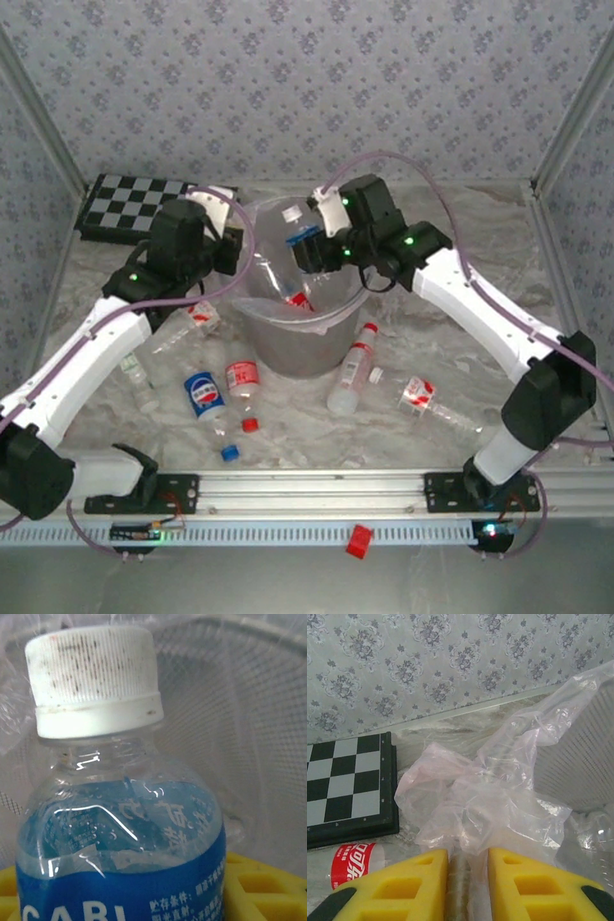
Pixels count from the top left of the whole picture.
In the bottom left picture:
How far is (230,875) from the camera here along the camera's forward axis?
0.071m

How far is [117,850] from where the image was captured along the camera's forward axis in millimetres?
54

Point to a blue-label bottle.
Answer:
[121,825]

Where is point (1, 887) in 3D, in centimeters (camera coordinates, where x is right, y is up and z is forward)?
(-4.1, -3.3, 6.4)

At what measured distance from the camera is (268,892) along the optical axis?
0.233 feet

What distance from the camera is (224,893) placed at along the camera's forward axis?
0.065 metres

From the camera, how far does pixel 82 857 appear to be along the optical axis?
0.176 feet

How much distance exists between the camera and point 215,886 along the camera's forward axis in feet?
0.195

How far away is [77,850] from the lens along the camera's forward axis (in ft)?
0.179

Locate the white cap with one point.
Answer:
[93,678]

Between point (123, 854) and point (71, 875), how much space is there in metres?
0.012

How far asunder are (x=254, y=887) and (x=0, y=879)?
72 millimetres

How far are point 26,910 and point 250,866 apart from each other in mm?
62

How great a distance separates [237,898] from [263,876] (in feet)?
0.055

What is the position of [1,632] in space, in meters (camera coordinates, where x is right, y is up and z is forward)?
(-0.067, 0.060, 0.105)

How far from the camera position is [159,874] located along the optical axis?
51 mm
